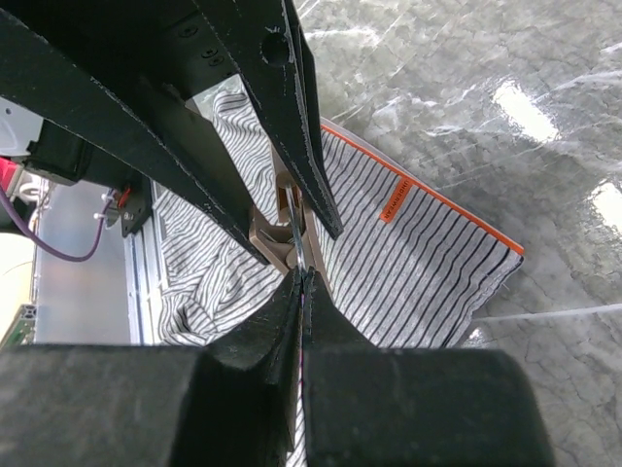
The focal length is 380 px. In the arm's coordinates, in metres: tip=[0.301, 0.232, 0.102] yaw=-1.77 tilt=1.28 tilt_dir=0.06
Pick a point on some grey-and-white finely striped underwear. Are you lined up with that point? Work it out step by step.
Grey-and-white finely striped underwear: at (415, 263)
Where the gripper would land if lowered vertically: (418, 301)
Error right in the image ≈ 0.000 m
Error up in the image ≈ 0.022 m
Image right, in the arm's axes = (cos(yaw), sin(yaw)) = (cos(-1.77), sin(-1.77)) = (-0.198, -0.980)
Image up, in the arm's axes = (-sin(yaw), cos(yaw)) = (0.980, -0.198)
Move = error right × image right + error up × image up = 0.000 × (-0.198, -0.980) + 0.022 × (0.980, -0.198) = (0.022, -0.004) m
New position = tip + move = (0.301, 0.232) + (0.022, -0.004) = (0.323, 0.228) m
Length of the move = √(0.022² + (-0.004)²) = 0.022 m
Lined up (within 0.02 m)? 0.022 ≥ 0.02, so no
